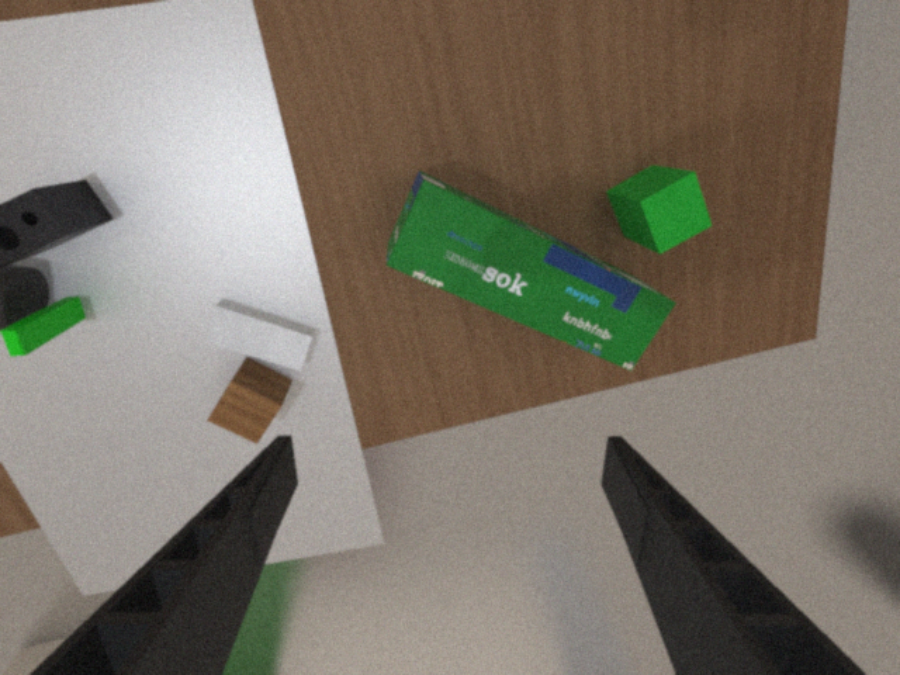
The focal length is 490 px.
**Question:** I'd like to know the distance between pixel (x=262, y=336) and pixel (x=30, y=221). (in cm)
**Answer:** 17.0

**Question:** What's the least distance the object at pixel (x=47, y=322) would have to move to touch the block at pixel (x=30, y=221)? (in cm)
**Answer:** 3.8

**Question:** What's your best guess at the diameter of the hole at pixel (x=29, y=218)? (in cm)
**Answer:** 1.0

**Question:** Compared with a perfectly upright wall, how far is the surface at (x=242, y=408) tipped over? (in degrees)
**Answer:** 90

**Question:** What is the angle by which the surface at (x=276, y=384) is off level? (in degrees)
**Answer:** 90

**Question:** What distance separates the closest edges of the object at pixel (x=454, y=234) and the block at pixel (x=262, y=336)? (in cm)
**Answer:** 10.2

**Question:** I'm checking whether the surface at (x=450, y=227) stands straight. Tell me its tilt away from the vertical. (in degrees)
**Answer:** 90

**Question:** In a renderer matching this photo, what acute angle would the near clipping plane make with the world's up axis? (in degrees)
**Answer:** 66

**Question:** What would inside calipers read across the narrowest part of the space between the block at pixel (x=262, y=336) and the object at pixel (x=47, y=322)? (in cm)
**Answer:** 10.2

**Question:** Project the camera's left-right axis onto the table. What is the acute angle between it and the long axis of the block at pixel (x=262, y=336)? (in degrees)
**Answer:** 23

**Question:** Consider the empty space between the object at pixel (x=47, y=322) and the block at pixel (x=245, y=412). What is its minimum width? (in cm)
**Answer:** 12.6

